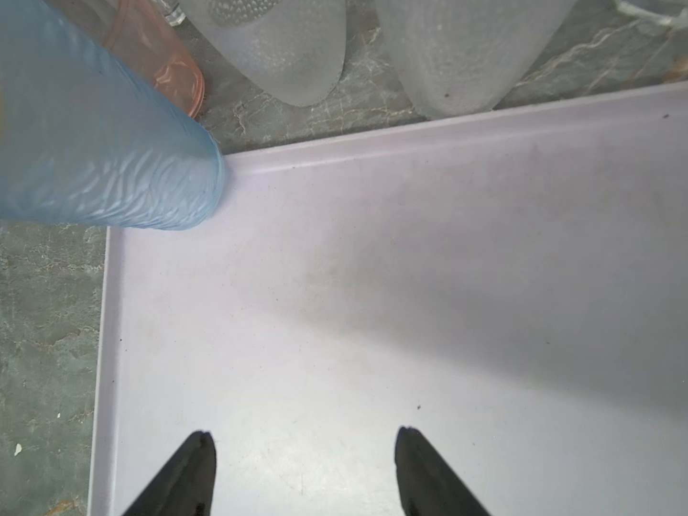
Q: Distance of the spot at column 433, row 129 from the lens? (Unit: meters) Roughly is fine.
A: 0.18 m
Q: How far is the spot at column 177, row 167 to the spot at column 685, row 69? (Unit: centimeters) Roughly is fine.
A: 24 cm
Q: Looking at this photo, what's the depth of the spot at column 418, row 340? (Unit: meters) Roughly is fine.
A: 0.17 m
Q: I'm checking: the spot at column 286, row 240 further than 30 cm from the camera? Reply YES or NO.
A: NO
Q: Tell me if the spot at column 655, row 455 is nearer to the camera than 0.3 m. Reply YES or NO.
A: YES
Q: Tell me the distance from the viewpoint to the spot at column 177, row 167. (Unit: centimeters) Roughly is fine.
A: 16 cm
